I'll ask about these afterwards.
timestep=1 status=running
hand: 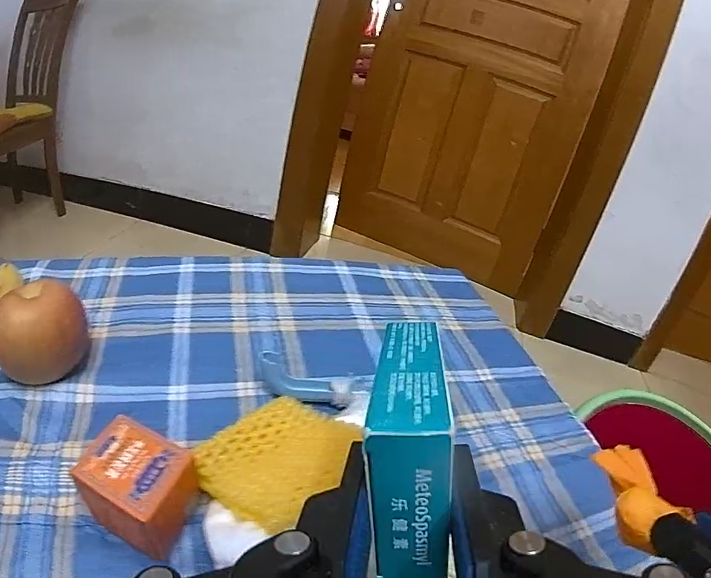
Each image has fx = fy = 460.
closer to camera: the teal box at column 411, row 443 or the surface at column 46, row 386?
The teal box at column 411, row 443
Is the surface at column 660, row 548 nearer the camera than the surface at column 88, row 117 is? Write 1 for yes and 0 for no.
1
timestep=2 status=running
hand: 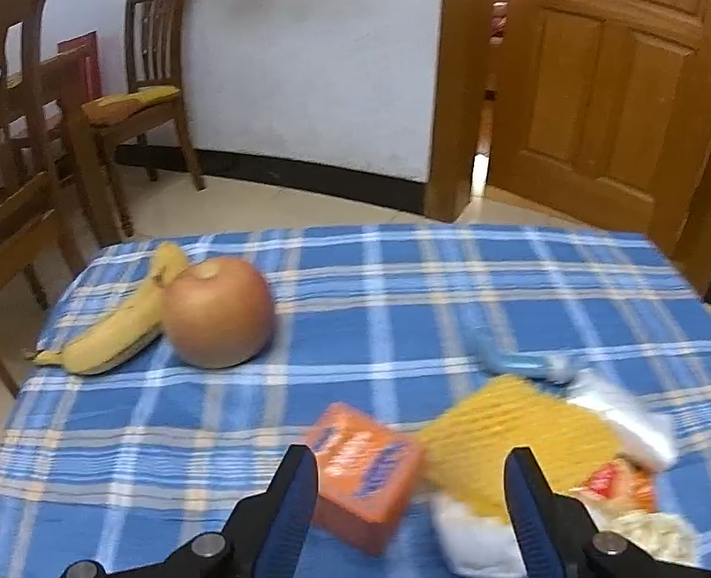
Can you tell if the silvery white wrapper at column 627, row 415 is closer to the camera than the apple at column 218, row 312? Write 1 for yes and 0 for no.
1
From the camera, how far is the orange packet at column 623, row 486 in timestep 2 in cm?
18.4 cm
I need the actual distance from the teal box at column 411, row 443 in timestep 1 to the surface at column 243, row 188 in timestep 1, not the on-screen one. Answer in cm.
151.2 cm
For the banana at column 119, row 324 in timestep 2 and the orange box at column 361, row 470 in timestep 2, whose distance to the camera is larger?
The banana
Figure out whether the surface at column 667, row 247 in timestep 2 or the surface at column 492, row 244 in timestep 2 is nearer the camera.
The surface at column 492, row 244 in timestep 2
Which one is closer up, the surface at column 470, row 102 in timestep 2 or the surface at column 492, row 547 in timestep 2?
The surface at column 492, row 547 in timestep 2
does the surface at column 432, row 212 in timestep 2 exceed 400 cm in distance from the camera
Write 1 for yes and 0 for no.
0
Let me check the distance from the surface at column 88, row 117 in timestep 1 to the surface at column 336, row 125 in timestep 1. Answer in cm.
98.9 cm
